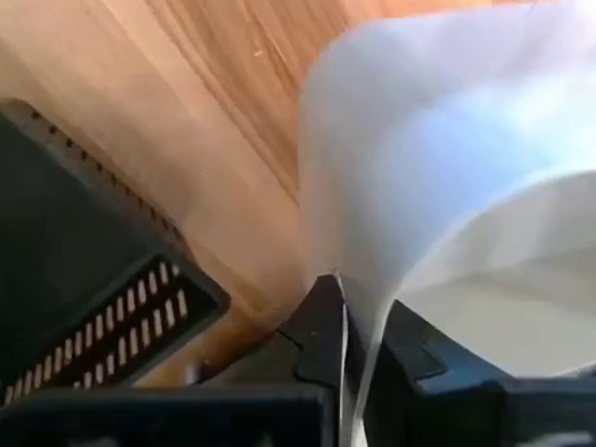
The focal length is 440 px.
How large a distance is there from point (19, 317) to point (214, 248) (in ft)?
0.321

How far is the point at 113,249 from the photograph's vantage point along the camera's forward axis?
20.1 centimetres

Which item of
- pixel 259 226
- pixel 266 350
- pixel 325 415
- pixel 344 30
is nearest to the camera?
pixel 325 415

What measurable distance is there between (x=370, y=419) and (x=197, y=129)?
14.5 cm

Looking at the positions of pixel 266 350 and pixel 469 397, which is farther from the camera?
pixel 266 350

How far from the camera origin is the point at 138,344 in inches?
7.21

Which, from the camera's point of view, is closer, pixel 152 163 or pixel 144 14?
pixel 144 14

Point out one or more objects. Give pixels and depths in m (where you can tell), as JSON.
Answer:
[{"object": "tabletop", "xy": [201, 84], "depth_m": 0.181}, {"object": "pale grey basket", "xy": [512, 178]}, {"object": "black basket", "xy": [11, 245], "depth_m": 0.193}]

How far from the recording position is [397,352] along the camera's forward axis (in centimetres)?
6.9

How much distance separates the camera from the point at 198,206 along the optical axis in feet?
0.687

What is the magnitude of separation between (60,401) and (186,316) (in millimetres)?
145

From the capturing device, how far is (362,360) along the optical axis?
0.086 metres

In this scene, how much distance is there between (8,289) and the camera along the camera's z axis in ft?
0.666

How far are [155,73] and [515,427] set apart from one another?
17.5 centimetres

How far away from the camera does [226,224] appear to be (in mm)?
218

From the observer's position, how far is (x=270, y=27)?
6.96 inches

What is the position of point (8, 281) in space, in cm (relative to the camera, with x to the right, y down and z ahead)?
(-13.2, 2.6, 20.1)

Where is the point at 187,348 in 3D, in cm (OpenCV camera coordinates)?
(-6.3, 7.1, 25.1)
